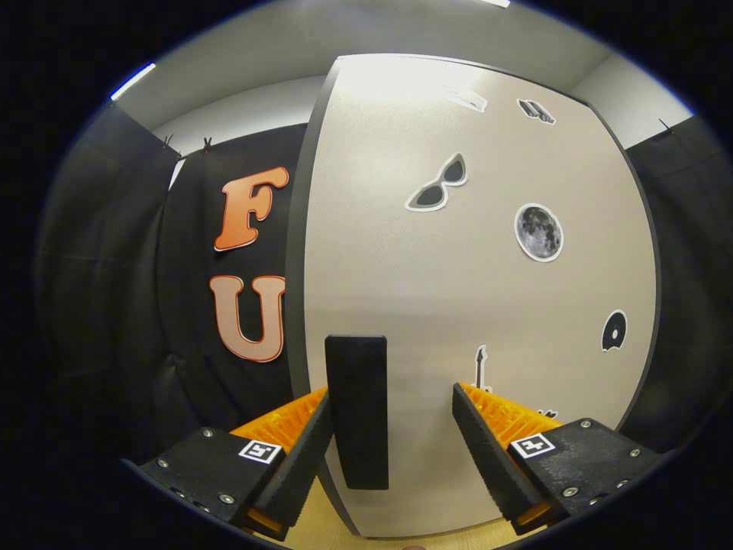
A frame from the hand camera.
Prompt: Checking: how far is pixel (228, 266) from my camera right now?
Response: 781 mm

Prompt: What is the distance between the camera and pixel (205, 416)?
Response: 684 mm

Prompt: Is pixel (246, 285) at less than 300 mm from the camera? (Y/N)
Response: N

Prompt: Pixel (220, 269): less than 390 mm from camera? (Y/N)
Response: N

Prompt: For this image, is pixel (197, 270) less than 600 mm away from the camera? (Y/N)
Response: N

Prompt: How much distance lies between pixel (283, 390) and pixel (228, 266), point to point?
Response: 511 mm

